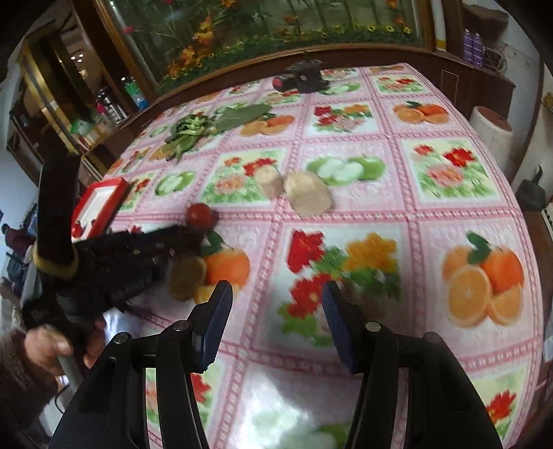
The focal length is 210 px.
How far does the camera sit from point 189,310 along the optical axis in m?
0.17

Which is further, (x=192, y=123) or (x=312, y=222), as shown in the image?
(x=192, y=123)

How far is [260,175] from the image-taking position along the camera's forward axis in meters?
0.20

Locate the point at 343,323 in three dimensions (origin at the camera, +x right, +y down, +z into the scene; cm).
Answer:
(2.9, 3.9, 8.0)

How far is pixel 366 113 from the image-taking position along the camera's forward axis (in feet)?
0.84

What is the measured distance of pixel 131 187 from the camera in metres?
0.35

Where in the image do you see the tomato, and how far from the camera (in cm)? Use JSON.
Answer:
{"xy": [200, 214], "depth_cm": 19.8}

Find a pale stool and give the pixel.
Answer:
(491, 131)

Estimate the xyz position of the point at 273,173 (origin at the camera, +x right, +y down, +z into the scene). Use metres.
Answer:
(-0.001, -0.054, 0.195)

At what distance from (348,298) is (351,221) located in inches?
2.61

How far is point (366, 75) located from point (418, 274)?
432mm

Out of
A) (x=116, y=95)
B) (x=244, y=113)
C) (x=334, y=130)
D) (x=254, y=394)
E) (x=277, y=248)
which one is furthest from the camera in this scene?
(x=116, y=95)

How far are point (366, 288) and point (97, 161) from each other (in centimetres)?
243.5

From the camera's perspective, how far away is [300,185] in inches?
6.69

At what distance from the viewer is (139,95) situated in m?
1.04

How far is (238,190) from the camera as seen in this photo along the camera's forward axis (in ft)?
0.77

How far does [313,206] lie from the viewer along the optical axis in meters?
0.18

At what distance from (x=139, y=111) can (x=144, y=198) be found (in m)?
1.44

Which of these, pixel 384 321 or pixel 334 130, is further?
pixel 334 130
